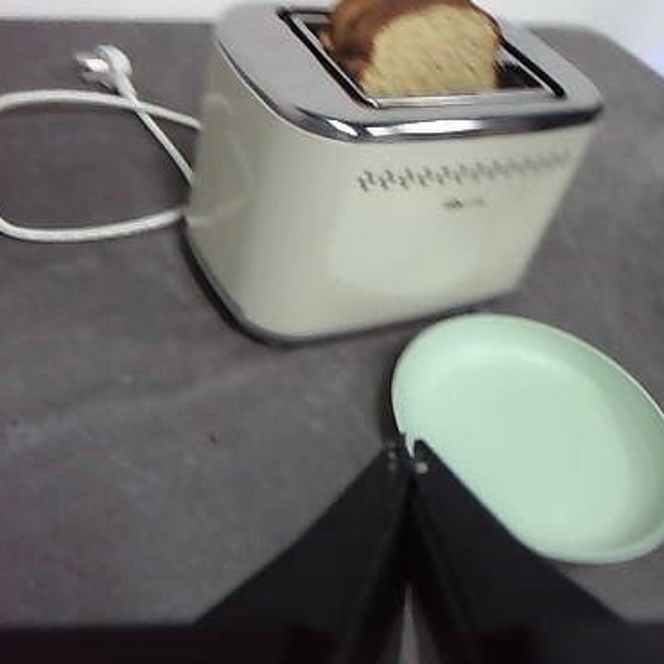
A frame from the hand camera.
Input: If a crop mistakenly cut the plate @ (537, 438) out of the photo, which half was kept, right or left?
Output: left
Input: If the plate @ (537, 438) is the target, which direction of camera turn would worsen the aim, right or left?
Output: left
